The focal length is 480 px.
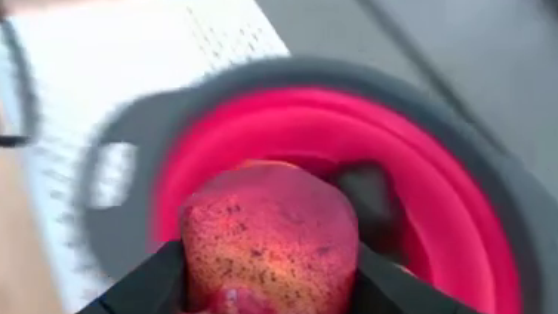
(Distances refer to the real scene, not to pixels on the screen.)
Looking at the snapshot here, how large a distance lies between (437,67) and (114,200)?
1.942m

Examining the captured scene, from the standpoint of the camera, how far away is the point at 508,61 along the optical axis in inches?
84.17

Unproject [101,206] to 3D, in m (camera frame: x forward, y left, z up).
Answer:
(0.183, 0.071, -0.020)

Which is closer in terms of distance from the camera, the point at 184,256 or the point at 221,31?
the point at 184,256

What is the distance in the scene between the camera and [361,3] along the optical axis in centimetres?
205.4

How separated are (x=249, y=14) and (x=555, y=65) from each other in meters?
2.202

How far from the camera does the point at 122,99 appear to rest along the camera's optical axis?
312mm

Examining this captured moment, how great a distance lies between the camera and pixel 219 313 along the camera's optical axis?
0.084 meters

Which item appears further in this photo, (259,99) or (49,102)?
(49,102)

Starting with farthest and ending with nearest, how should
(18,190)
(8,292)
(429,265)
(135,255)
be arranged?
(18,190)
(8,292)
(429,265)
(135,255)

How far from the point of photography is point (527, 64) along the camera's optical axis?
7.114 feet

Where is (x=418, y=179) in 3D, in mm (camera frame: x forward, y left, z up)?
(283, -77, -13)

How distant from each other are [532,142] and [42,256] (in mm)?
1896

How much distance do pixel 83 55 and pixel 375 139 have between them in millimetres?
203

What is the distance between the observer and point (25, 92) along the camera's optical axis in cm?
29.2

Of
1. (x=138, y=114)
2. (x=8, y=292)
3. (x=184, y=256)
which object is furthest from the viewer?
(x=8, y=292)

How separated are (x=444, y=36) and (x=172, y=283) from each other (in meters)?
2.196

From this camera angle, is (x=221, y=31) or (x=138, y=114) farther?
(x=221, y=31)

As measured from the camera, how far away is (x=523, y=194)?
256 millimetres

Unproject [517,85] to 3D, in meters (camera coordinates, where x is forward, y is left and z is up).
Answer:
(2.068, -0.942, 0.284)

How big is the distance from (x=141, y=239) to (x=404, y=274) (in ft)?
0.384

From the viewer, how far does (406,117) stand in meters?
0.278

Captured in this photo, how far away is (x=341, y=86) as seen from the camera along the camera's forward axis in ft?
0.897
